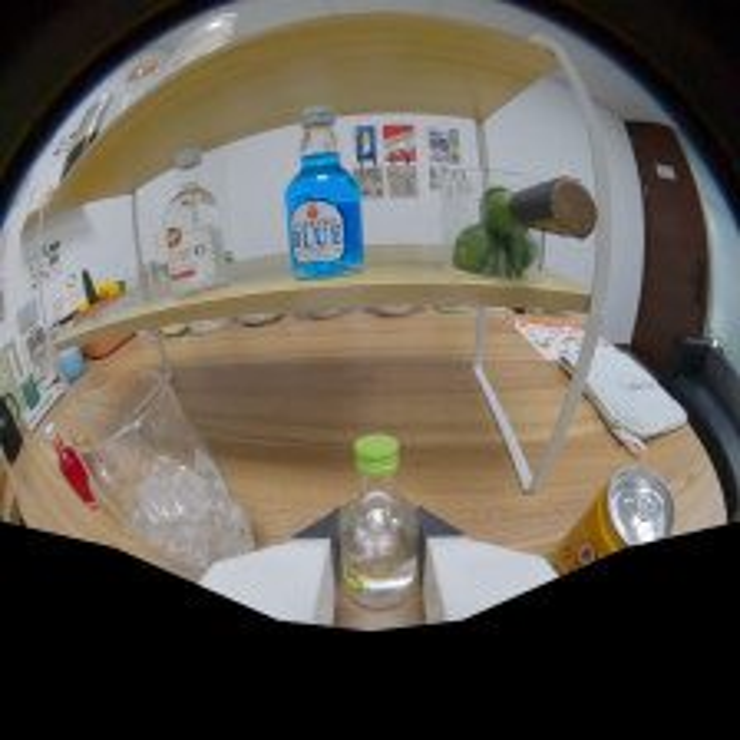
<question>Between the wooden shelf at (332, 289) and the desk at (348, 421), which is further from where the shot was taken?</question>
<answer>The desk.</answer>
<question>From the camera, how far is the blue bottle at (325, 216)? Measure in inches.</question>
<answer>4.7 inches.</answer>
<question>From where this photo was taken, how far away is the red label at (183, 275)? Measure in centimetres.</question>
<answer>13.6 centimetres.</answer>
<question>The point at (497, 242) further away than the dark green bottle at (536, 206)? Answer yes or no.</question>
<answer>Yes.</answer>
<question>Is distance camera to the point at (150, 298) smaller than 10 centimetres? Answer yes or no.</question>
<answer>No.</answer>
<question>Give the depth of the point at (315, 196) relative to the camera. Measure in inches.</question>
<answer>4.5 inches.</answer>
